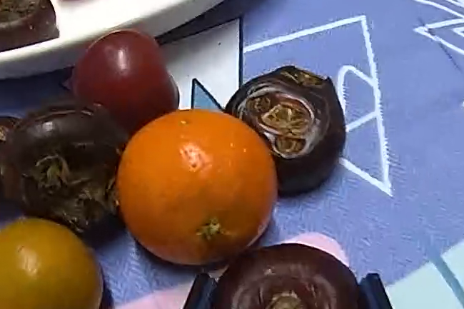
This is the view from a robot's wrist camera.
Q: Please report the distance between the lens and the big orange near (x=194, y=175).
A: 10.4 cm
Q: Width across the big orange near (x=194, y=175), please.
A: 4.2 cm
